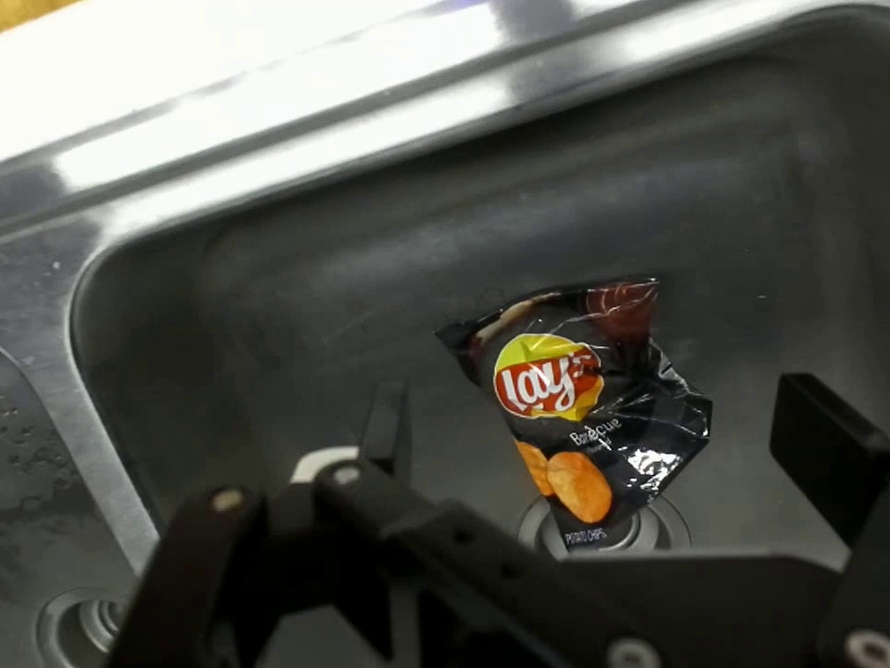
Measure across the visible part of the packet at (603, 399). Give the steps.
Physical size ≈ 12.4 cm
Edge pixels: (538, 292), (660, 492)
Apparent size = √((660 − 538)² + (492 − 292)²) = 234 px
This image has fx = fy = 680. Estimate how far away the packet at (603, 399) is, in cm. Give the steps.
Depth = focal length × physical size / apparent size = 680 × 12.4 / 234 = 36.0 cm
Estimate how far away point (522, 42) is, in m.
0.222
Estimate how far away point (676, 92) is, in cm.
33.9
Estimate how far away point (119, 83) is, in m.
0.241
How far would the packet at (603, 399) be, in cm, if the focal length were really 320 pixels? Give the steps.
Depth = focal length × physical size / apparent size = 320 × 12.4 / 234 = 17.0 cm
